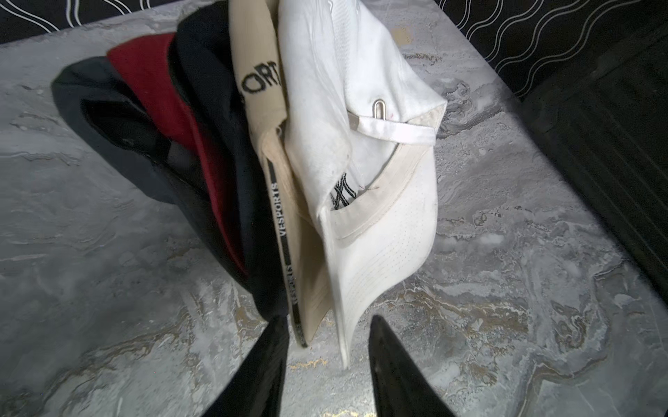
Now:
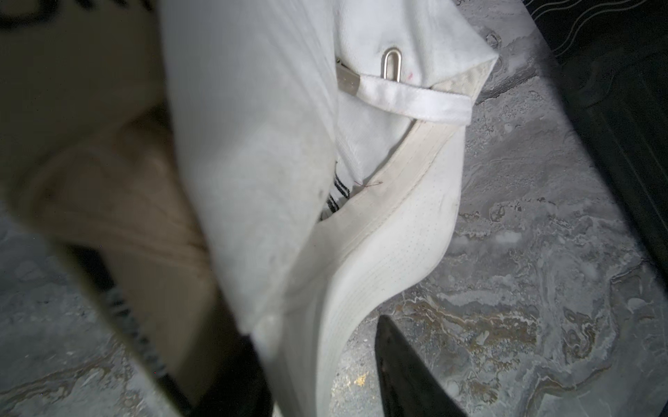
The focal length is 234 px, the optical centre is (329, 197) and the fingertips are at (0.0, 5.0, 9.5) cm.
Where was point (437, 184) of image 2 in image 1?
[419, 189]
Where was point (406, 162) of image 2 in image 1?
[394, 173]
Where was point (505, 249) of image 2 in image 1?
[490, 248]
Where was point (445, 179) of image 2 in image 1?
[424, 185]
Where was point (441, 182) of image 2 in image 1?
[422, 188]
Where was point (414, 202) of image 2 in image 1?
[403, 203]
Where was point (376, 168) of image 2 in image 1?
[374, 177]
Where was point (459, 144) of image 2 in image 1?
[431, 159]
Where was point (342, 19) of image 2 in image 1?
[347, 84]
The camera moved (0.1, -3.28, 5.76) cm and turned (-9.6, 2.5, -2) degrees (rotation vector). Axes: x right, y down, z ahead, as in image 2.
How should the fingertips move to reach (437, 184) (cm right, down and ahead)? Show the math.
In image 1: (419, 189)
Lens distortion: small
Corrected for the turn = (419, 189) rotated by (9.6, -2.5, 2) degrees = (410, 153)
Shift in y = 153 − 184 = -31 px
Pixels from centre = 153 − 197 = -44 px
Depth = (focal length × move down − pixels from centre × move ahead) / shift = (234 × (-3.28) − (-44) × 5.76) / (-31) = (-767.52 − (-253.44)) / (-31) = -514.08 / (-31) = 16.6 cm
Right of the camera = (x − centre x) × depth / focal length = (437 − 329) × 16.6 / 234 = 7.7 cm
Down from the camera = (y − centre y) × depth / focal length = (184 − 197) × 16.6 / 234 = -0.9 cm
Offset = (right, down, depth) − fingertips = (7.7, -0.9, 16.6) − (0.0, 5.0, 9.5) = (7.7, -5.9, 7.1) cm
Between the fingers? no
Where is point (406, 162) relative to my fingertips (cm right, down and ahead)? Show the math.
In image 1: (394, 173)
Lens distortion: small
Corrected for the turn = (394, 173) rotated by (9.6, -2.5, 2) degrees = (386, 135)
Shift in y = 135 − 162 = -27 px
Pixels from centre = 135 − 197 = -62 px
Depth = (focal length × move down − pixels from centre × move ahead) / shift = (234 × (-3.28) − (-62) × 5.76) / (-27) = (-767.52 − (-357.12)) / (-27) = -410.4 / (-27) = 15.2 cm
Right of the camera ≈ 5.0 cm
Down from the camera ≈ -2.1 cm
Offset = (right, down, depth) − fingertips = (5.0, -2.1, 15.2) − (0.0, 5.0, 9.5) = (5.0, -7.1, 5.7) cm
Between the fingers? no
